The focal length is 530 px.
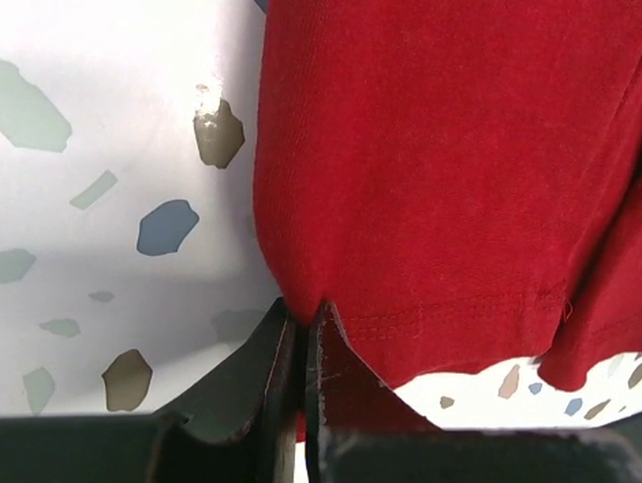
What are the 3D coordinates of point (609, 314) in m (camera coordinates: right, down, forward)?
(0.124, 0.031, 0.224)

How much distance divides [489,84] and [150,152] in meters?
0.09

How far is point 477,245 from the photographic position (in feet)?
0.56

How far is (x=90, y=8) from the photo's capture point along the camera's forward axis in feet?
0.31

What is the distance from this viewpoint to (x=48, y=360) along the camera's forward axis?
0.13m

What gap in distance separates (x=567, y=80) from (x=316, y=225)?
90mm

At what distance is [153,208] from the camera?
119mm

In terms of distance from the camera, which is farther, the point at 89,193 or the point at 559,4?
the point at 559,4

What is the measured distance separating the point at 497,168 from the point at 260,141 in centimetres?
7.9

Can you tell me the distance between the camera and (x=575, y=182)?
0.18m

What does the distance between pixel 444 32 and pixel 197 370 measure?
0.11 meters

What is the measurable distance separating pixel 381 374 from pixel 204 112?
0.10 meters

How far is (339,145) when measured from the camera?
0.13 m

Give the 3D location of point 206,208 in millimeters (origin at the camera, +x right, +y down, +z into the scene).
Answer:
(-27, -8, 125)

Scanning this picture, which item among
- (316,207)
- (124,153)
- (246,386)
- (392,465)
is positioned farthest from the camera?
(316,207)

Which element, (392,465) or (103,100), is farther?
(103,100)

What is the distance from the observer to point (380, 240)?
0.498 feet

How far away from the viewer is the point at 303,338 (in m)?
0.12

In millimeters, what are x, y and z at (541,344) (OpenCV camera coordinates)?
(89, 41, 213)

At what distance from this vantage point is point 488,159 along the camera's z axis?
0.16 metres

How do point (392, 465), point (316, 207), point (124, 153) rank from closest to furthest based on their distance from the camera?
point (392, 465), point (124, 153), point (316, 207)

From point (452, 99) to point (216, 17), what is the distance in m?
0.07
